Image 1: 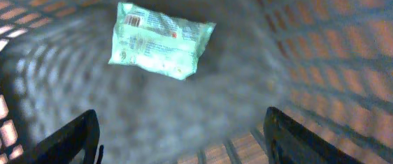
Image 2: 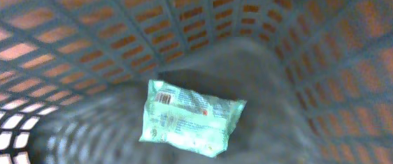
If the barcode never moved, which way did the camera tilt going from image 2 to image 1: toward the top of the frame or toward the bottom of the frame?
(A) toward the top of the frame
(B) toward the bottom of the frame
B
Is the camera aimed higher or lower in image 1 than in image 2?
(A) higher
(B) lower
B
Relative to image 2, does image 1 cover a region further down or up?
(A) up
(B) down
B
